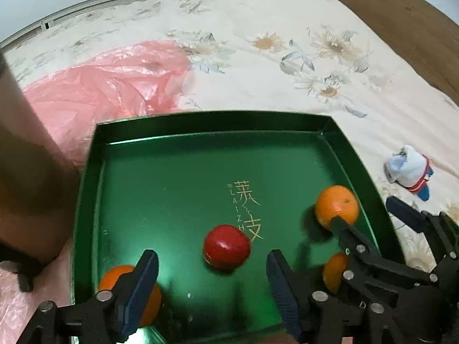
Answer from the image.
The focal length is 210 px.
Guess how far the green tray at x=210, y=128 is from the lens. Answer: 23.5cm
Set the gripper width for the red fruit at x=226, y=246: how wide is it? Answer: 3.3cm
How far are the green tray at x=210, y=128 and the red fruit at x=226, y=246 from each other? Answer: 14.7cm
